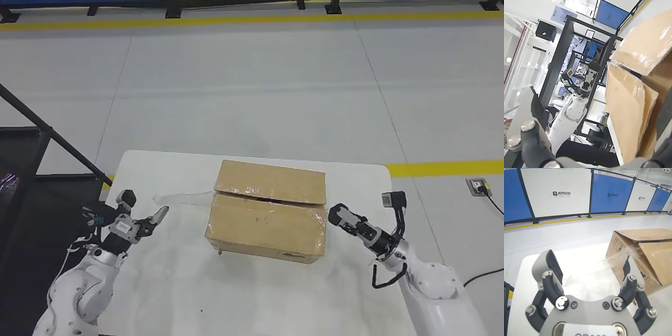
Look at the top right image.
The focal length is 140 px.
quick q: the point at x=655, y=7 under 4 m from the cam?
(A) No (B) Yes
(B) Yes
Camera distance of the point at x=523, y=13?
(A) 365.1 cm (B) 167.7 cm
(A) 365.1 cm
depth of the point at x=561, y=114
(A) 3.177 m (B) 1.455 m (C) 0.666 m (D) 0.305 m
(C) 0.666 m
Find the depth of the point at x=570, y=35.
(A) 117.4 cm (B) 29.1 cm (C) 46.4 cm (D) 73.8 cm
(A) 117.4 cm
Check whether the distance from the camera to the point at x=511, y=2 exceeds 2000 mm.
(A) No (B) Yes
(B) Yes
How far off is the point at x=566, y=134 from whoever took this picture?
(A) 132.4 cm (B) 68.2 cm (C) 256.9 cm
(B) 68.2 cm
